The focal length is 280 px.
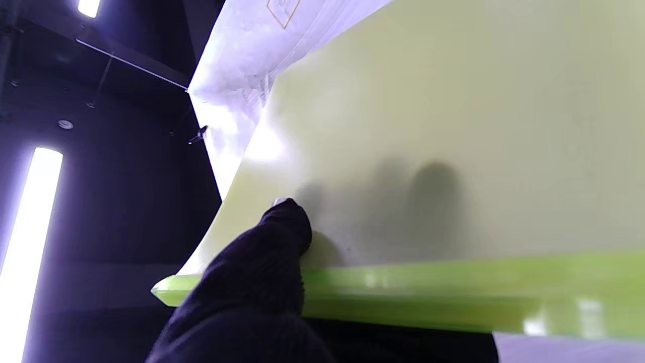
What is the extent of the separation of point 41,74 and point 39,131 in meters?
0.66

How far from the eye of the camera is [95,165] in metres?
2.49

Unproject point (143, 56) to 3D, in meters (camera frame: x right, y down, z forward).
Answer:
(-1.822, -1.431, 2.872)

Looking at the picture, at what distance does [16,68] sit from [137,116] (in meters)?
0.99

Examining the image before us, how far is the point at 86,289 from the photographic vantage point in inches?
74.20

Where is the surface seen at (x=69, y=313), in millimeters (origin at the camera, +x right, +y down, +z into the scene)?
(-1624, 789, 1778)

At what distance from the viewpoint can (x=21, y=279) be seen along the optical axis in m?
1.38

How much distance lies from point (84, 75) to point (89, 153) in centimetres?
82.6

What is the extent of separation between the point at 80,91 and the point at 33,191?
171.7 centimetres

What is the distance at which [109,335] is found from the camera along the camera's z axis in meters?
1.86

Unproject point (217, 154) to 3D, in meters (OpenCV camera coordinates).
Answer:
(-0.351, -0.138, 0.980)

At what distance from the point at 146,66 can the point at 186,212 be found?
5.187 feet

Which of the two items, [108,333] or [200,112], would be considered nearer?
[200,112]

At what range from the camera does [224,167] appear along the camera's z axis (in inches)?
37.22

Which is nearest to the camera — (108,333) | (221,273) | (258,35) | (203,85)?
(221,273)

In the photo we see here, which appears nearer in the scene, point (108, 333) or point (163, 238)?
point (108, 333)

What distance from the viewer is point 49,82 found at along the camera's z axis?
8.413 feet

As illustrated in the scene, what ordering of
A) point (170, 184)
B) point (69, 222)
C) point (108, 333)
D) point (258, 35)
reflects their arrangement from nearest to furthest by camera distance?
point (258, 35), point (108, 333), point (69, 222), point (170, 184)

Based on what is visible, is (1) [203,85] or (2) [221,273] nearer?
(2) [221,273]

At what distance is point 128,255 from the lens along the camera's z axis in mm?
2281

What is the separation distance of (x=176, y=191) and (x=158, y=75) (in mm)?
1277

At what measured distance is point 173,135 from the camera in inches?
129.52

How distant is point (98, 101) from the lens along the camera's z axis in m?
2.83
